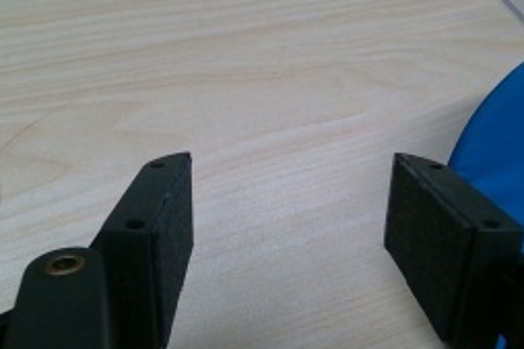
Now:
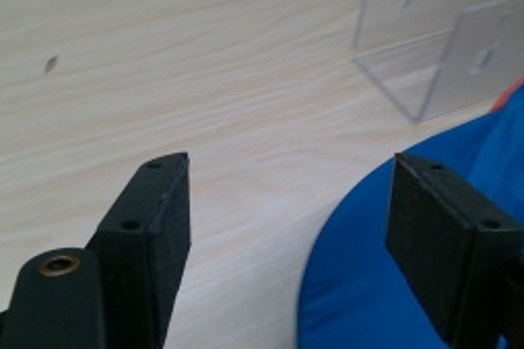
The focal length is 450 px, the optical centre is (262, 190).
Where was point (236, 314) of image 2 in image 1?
[347, 205]
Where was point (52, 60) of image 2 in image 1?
out of view
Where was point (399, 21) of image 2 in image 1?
out of view
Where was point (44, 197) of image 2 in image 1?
[132, 63]
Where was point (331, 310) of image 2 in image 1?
hidden
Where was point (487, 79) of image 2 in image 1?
out of view
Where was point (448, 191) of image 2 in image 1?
on the gripper
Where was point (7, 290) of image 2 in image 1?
[95, 151]
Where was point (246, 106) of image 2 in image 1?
out of view
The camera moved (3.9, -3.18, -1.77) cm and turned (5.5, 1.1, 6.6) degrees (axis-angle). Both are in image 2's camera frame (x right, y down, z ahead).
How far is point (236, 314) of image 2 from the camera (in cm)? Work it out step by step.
In image 1: (347, 205)
Lens distortion: small
With the camera's turn undone = (347, 205) rotated by (-5.5, -1.1, -6.6) degrees = (342, 239)
Parallax in x = 342 - 236 = 106 px
Pixels from centre = 342 - 262 = 80 px
Depth = (focal length * move right - pixels from centre * move ahead) / parallax = (450 * 3.9 - 80 * (-1.77)) / 106 = (1755 - (-141.6)) / 106 = 1896.6 / 106 = 17.9 cm
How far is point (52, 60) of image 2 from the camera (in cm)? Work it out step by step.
In image 1: out of view, so can't triangulate
Estimated depth ≈ 27.2 cm
